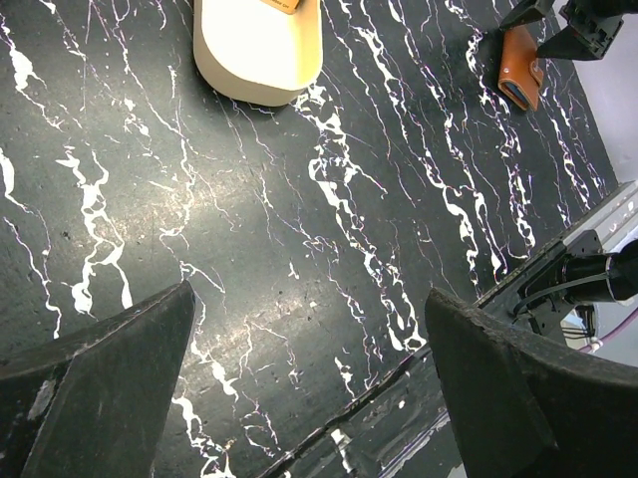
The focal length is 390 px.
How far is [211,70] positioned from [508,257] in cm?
39.8

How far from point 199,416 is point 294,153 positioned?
0.231 m

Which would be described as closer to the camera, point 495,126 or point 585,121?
point 495,126

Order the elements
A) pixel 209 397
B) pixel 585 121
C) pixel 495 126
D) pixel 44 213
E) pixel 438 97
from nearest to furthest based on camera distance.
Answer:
1. pixel 44 213
2. pixel 209 397
3. pixel 438 97
4. pixel 495 126
5. pixel 585 121

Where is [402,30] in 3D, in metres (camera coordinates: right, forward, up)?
(0.103, 0.442, 0.241)

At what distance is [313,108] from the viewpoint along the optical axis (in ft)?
1.220

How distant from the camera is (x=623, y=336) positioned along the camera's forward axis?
0.584m

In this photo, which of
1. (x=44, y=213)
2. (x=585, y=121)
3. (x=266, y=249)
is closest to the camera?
(x=44, y=213)

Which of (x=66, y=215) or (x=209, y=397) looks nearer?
(x=66, y=215)

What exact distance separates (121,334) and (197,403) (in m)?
0.222

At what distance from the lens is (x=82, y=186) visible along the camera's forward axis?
0.272m

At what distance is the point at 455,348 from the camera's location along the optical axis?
0.116 m

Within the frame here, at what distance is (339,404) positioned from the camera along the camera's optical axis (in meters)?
0.346

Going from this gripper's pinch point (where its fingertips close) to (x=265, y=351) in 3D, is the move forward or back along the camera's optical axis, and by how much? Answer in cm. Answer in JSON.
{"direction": "forward", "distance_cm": 17.1}

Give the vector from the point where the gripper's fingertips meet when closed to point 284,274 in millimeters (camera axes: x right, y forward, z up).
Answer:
(-21, 187, -9)

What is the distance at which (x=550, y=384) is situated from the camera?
0.228ft

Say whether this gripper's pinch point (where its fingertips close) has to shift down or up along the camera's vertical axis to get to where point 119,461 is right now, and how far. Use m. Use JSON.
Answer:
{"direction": "down", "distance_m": 0.034}

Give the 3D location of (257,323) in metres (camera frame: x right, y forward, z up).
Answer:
(-0.044, 0.320, -0.067)

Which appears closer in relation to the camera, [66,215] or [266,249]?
[66,215]

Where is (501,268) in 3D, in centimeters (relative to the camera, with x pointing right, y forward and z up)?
(23.1, 47.2, -3.2)

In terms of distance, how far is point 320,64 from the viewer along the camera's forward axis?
325 millimetres

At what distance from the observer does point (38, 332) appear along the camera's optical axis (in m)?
0.250

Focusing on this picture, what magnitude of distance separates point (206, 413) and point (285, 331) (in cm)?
8.7

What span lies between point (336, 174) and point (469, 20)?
0.315 metres

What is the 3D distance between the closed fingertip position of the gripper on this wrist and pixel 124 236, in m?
0.189

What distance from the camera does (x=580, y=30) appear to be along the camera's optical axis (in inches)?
17.73

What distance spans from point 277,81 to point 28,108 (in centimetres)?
19.3
